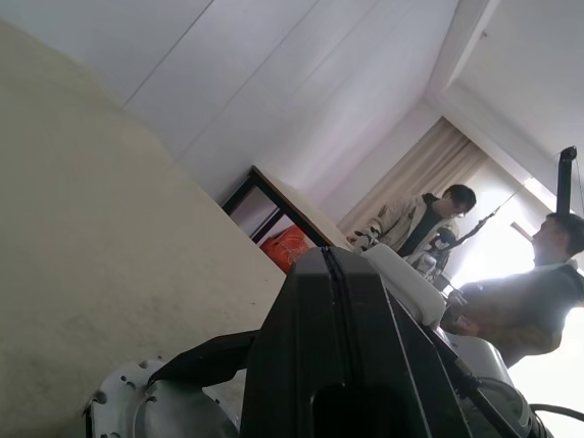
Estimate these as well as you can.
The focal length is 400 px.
the point at 153,314 depth value	302 mm
farther item, the point at 161,52 vs the point at 140,286	the point at 161,52
est. distance the point at 149,296 to the point at 153,314	20 mm
